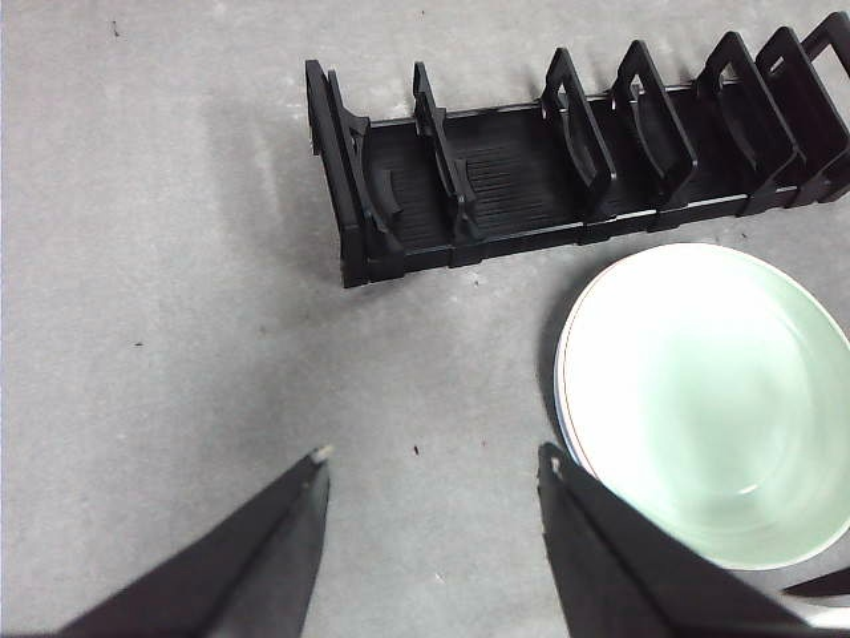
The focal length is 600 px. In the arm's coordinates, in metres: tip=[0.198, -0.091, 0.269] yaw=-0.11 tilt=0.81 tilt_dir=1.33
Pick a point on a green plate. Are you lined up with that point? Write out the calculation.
Green plate: at (704, 368)
Where the gripper would land if lowered straight down: (381, 556)
Error right in the image ≈ 0.220 m
Error up in the image ≈ 0.122 m
Image right, in the arm's axes = (cos(yaw), sin(yaw)) = (cos(-0.11), sin(-0.11)) = (0.994, -0.110)
Image up, in the arm's axes = (-sin(yaw), cos(yaw)) = (0.110, 0.994)
Move = error right × image right + error up × image up = 0.220 × (0.994, -0.110) + 0.122 × (0.110, 0.994) = (0.232, 0.097) m
Goal = tip + move = (0.198, -0.091) + (0.232, 0.097) = (0.430, 0.006) m
Distance to move = √(0.232² + 0.097²) = 0.251 m
Lined up (within 0.02 m)? 0.251 ≥ 0.02, so no
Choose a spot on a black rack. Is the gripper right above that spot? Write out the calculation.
Black rack: at (559, 198)
Where the gripper would land if lowered straight down: (381, 556)
Error right in the image ≈ 0.121 m
Error up in the image ≈ 0.242 m
Image right, in the arm's axes = (cos(yaw), sin(yaw)) = (cos(-0.11), sin(-0.11)) = (0.994, -0.110)
Image up, in the arm's axes = (-sin(yaw), cos(yaw)) = (0.110, 0.994)
Move = error right × image right + error up × image up = 0.121 × (0.994, -0.110) + 0.242 × (0.110, 0.994) = (0.147, 0.227) m
Goal = tip + move = (0.198, -0.091) + (0.147, 0.227) = (0.345, 0.136) m
Distance to move = √(0.147² + 0.227²) = 0.270 m
Lined up (within 0.02 m)? 0.270 ≥ 0.02, so no
